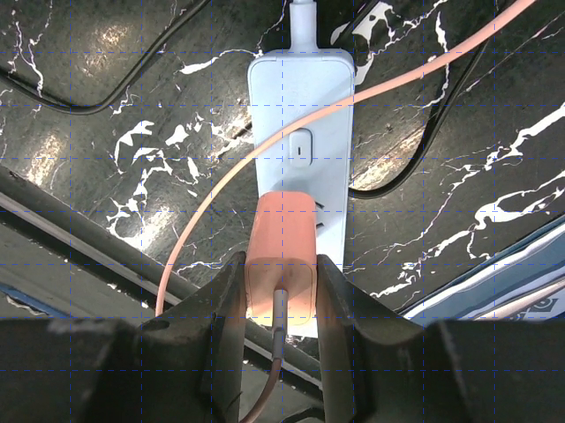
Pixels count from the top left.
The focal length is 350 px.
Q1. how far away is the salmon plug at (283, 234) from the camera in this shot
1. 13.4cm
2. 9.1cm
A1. 1. 13.4cm

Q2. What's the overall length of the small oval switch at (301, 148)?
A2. 1.7cm.

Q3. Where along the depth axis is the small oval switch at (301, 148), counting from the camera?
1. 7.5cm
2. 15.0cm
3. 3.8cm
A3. 2. 15.0cm

